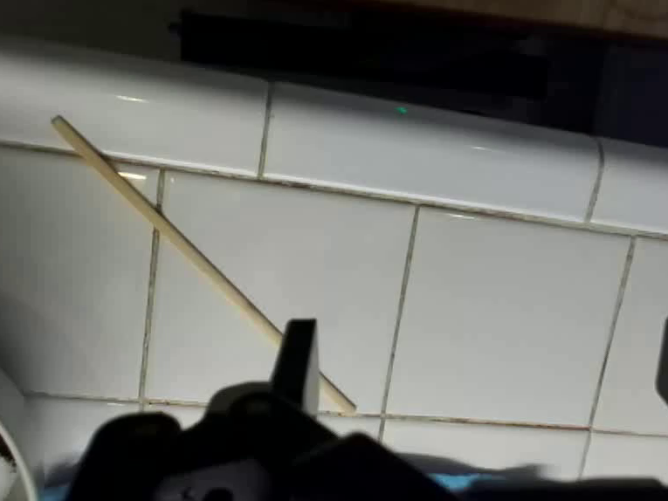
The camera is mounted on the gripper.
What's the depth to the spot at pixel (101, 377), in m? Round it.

Around 0.28 metres

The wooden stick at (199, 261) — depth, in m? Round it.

Around 0.28 metres

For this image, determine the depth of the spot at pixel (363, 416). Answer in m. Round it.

Around 0.30 metres

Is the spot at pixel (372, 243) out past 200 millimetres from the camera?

Yes

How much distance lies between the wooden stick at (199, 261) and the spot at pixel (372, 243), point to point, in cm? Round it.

Around 8 centimetres

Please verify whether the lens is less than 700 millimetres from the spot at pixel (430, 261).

Yes

